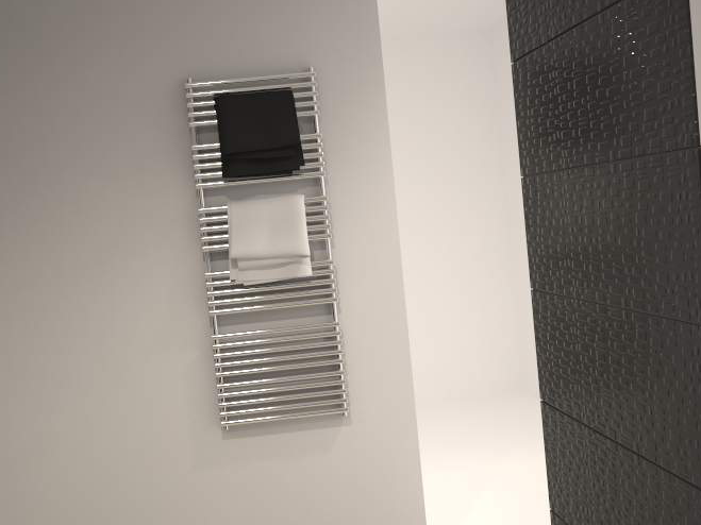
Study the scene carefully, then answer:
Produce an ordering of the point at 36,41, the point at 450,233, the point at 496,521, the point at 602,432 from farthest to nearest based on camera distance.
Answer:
1. the point at 450,233
2. the point at 496,521
3. the point at 36,41
4. the point at 602,432

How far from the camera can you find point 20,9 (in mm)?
3316

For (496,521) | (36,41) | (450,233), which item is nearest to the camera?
(36,41)

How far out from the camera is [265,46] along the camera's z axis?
11.3 ft

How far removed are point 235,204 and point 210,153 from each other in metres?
0.21

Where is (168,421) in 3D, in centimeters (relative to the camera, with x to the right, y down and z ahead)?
(-67, 59, 344)

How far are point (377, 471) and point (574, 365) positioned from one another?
5.18 feet

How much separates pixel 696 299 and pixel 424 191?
5.06 metres

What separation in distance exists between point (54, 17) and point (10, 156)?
1.72 ft

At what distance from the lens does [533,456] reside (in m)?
5.00

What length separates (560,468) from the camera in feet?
7.53

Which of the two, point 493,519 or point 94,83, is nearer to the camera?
point 94,83

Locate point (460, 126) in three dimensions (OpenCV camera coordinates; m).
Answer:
(0.75, -0.94, 6.59)

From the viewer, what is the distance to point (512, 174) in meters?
6.43

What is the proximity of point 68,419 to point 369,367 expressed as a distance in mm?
1125

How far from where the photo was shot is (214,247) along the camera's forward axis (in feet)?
11.1

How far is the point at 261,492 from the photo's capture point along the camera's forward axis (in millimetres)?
3492

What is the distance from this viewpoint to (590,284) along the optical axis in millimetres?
1979

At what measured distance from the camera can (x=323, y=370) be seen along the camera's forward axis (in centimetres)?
350

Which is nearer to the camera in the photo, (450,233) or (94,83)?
(94,83)

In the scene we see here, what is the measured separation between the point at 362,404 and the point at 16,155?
1556 millimetres

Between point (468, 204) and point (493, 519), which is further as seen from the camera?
point (468, 204)

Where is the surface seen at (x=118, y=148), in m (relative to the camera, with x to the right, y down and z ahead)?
(-0.84, -0.41, 3.38)
